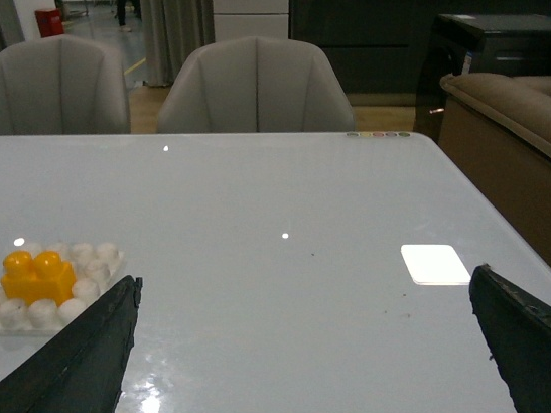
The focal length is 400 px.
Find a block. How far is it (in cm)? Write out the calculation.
Position in the image: (38, 279)
Opposite edges: (38, 255), (38, 300)
Span in pixels = 300 − 255 = 45 px
True span ≈ 4.7 cm
Distance from the camera = focal length × true span ÷ span in pixels = 400 × 4.7 ÷ 45 = 41.8 cm
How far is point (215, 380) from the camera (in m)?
0.367
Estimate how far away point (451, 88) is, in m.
1.580
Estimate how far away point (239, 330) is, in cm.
41.6
